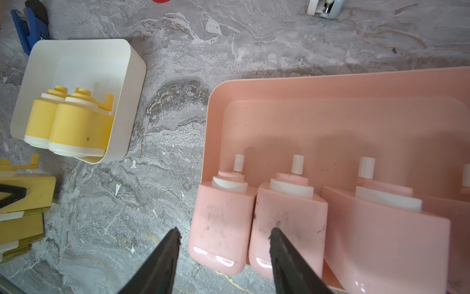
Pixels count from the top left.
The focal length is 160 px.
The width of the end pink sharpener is 0.052 m.
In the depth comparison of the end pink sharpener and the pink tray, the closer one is the end pink sharpener.
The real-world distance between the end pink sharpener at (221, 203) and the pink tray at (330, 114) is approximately 0.161 m.
